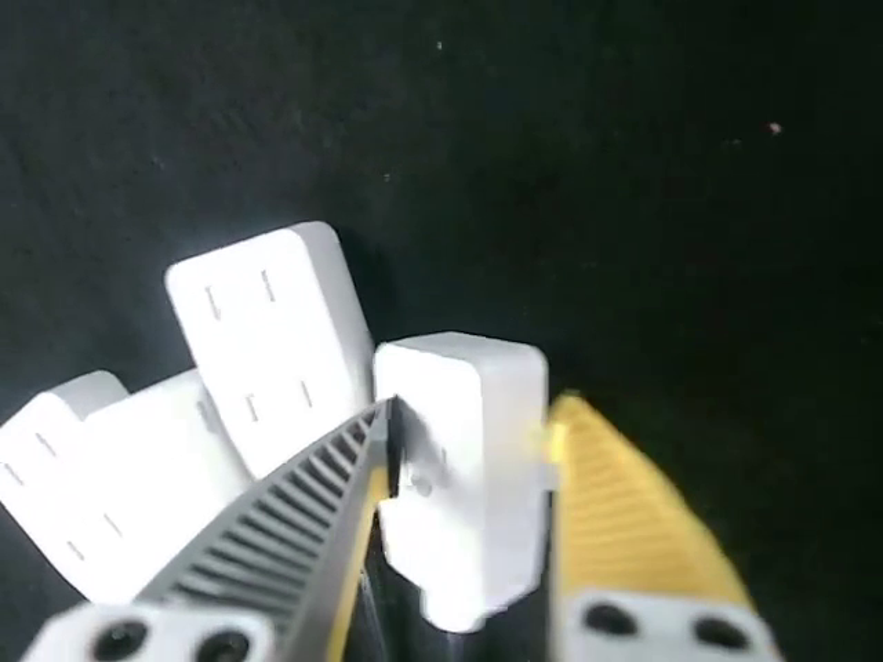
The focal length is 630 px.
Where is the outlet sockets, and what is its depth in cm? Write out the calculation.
Pixel: (262, 331)
Edges: (203, 375), (363, 318)
Apparent span = sqrt((363 - 203)**2 + (375 - 318)**2) = 170 px
True span ~ 3.4 cm
Depth = focal length * true span / apparent span = 630 * 3.4 / 170 = 12.6 cm
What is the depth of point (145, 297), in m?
0.137
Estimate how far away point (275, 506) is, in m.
0.096
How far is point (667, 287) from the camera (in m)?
0.120
